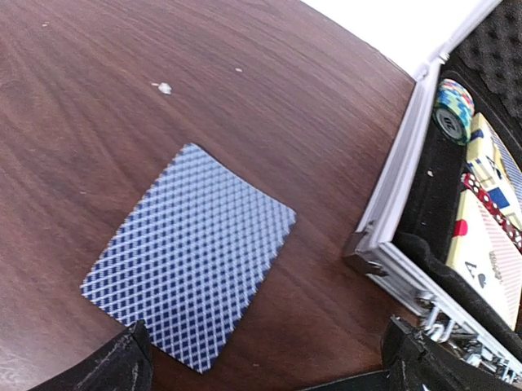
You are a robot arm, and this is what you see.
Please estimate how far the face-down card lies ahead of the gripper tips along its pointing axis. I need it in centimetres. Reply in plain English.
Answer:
The approach depth from the fingertips to the face-down card is about 3 cm.
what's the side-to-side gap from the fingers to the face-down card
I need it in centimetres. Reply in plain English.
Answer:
To line the gripper up with the face-down card, it needs to move 3 cm to the left.
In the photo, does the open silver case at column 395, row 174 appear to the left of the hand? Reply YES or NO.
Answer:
NO
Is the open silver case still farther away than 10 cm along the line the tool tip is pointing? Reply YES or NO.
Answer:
NO
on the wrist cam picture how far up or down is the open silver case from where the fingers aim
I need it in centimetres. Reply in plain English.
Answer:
The vertical component of the open silver case's offset from the gripper axis, in the wrist image, is 4 cm up.
